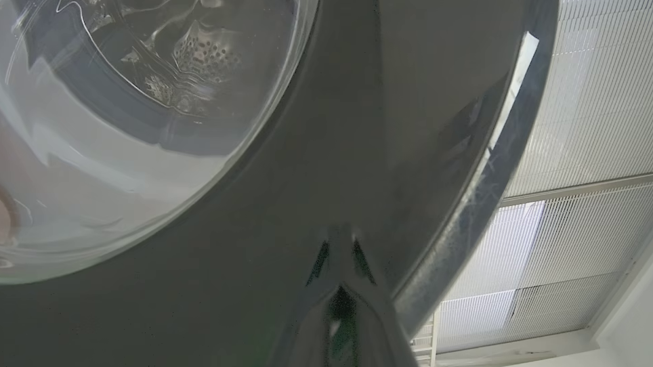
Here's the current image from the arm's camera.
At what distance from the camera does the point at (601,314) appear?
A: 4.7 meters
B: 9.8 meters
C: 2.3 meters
C
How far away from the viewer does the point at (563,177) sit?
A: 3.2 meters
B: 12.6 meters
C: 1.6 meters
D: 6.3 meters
C
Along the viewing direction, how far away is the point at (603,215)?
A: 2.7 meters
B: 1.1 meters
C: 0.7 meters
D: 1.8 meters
D
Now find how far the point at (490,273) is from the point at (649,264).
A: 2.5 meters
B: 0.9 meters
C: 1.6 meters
B
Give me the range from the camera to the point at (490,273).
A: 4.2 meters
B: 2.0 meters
B
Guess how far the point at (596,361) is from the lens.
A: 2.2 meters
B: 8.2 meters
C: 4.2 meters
A
